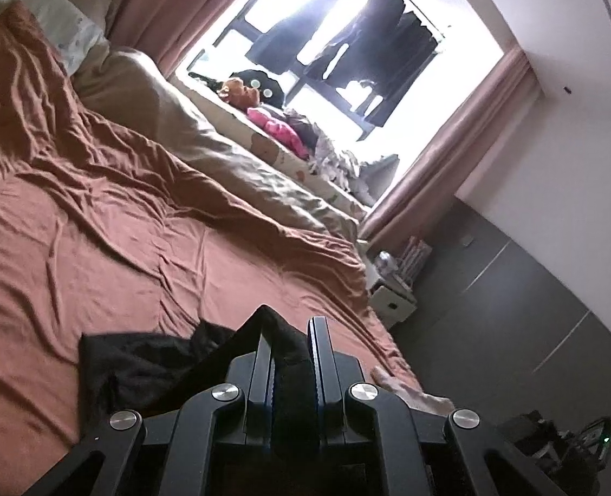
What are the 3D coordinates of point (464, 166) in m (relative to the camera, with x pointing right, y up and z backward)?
(1.103, 0.551, -2.054)

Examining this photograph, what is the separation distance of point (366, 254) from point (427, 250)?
454 millimetres

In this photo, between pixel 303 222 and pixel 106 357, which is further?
pixel 303 222

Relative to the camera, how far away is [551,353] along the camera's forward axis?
4.214 ft

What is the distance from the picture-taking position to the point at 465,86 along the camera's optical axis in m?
1.994

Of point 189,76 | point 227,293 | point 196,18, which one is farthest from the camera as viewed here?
point 189,76

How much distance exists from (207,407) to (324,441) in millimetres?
29

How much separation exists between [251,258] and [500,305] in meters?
1.468

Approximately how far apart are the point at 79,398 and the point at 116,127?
83.0 cm

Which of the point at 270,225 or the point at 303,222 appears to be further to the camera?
the point at 303,222

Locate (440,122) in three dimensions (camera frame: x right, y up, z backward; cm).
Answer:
(95.2, 86.7, -206.0)

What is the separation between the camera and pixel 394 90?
2.068m

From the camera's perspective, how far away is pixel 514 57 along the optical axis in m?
1.667

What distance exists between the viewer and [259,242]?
105.8cm

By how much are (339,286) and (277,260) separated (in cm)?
24.9

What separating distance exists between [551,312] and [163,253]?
1.797m

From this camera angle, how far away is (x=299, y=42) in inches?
73.61

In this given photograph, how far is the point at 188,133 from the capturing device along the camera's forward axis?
1147 millimetres

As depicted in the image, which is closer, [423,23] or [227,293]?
[227,293]

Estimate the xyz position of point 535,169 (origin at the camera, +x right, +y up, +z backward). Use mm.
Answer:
(1553, 507, -1793)

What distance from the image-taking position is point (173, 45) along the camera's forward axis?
1.371 meters

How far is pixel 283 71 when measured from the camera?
1.985 meters

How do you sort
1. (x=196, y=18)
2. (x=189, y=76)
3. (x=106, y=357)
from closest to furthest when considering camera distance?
(x=106, y=357) → (x=196, y=18) → (x=189, y=76)
